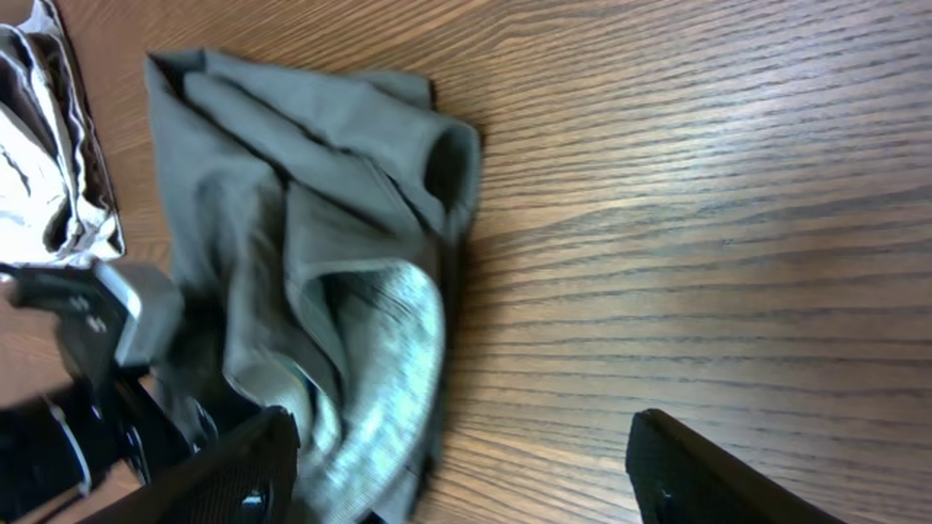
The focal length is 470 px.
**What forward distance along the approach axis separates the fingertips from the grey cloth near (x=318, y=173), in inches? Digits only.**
7.3

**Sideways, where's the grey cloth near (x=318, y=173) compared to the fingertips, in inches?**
left by 3.2

